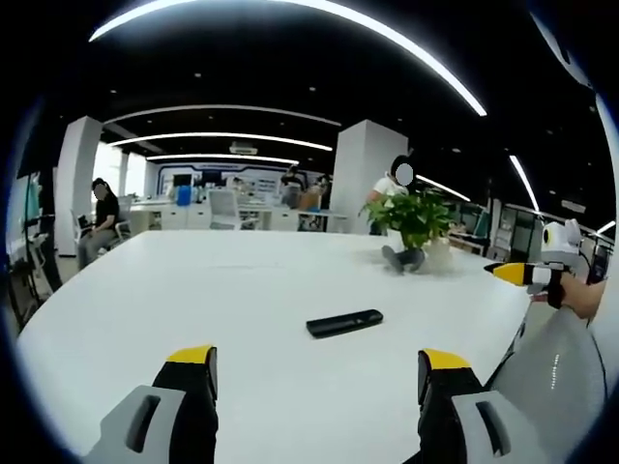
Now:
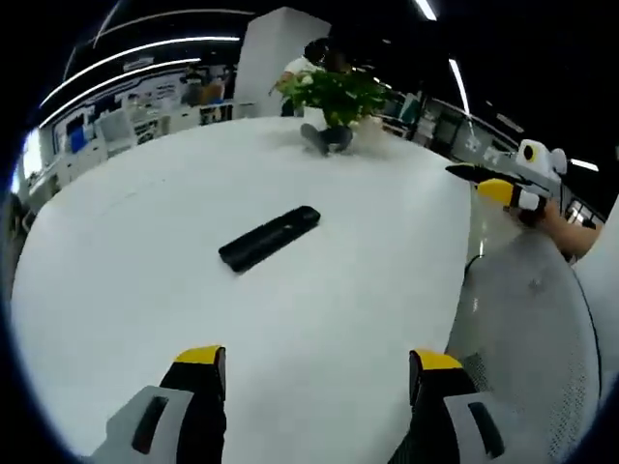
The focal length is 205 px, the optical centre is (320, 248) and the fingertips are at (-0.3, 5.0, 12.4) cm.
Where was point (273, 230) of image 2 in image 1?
[348, 320]
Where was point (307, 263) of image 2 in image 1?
[367, 345]
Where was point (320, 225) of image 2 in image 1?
[383, 323]
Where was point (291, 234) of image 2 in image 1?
[361, 325]
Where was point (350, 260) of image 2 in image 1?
[399, 348]
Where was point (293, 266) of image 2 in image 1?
[357, 344]
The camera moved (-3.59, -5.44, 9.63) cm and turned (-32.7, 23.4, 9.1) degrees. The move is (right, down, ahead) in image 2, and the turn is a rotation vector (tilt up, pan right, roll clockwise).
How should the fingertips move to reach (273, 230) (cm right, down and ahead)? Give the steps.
Same point in image 1: (348, 320)
Lens distortion: too large to triangulate
Depth by eye ≈ 25.3 cm
Right of the camera = (x − centre x) × depth / focal length = (273 − 320) × 25.3 / 205 = -5.8 cm
Down from the camera = (y − centre y) × depth / focal length = (230 − 248) × 25.3 / 205 = -2.2 cm
From the fingertips = (right, down, depth) − fingertips = (-5.8, -2.2, 25.3) − (-0.3, 5.0, 12.4) = (-5.5, -7.2, 12.9) cm
Between the fingers? no
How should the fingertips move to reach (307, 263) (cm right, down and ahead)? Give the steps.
Same point in image 1: (367, 345)
Lens distortion: too large to triangulate
Depth by eye ≈ 24.0 cm
Right of the camera = (x − centre x) × depth / focal length = (307 − 320) × 24.0 / 205 = -1.5 cm
Down from the camera = (y − centre y) × depth / focal length = (263 − 248) × 24.0 / 205 = 1.8 cm
From the fingertips = (right, down, depth) − fingertips = (-1.5, 1.8, 24.0) − (-0.3, 5.0, 12.4) = (-1.2, -3.2, 11.6) cm
Between the fingers? no
